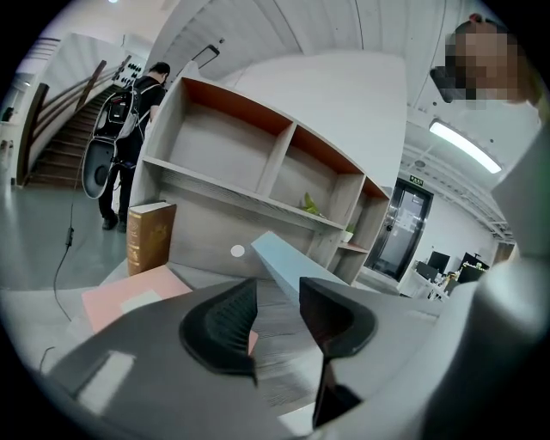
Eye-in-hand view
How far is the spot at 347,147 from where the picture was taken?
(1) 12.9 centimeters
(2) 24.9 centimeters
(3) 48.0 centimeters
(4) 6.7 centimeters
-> 3
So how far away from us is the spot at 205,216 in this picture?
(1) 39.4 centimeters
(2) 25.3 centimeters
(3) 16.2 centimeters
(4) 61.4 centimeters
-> 1
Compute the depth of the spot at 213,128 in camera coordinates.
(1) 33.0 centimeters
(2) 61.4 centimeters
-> 1
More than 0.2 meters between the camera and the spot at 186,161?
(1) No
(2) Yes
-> 2
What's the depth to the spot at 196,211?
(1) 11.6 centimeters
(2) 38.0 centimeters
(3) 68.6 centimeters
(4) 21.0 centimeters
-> 2
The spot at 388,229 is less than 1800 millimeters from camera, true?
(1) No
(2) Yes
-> 1
